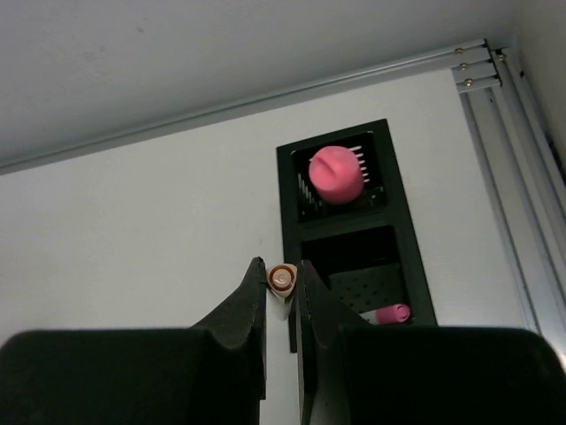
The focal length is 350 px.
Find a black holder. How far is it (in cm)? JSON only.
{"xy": [289, 199], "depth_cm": 30.8}
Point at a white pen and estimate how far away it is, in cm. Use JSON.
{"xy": [281, 279], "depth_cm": 14.0}
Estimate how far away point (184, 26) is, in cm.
48.6
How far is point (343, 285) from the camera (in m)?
0.367
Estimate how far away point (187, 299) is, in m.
0.448
